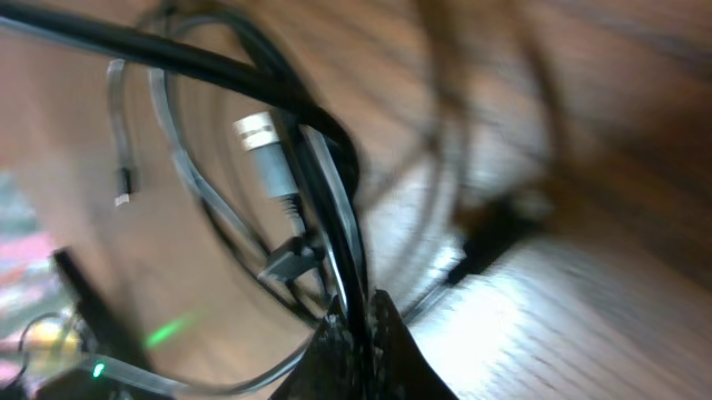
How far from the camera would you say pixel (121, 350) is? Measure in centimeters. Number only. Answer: 41.7
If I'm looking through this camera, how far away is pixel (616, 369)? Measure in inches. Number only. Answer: 3.5
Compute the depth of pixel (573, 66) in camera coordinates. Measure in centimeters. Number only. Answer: 7.7
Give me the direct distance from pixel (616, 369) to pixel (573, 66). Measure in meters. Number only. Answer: 0.075
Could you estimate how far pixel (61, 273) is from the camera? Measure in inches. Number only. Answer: 19.1
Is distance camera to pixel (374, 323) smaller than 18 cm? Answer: yes
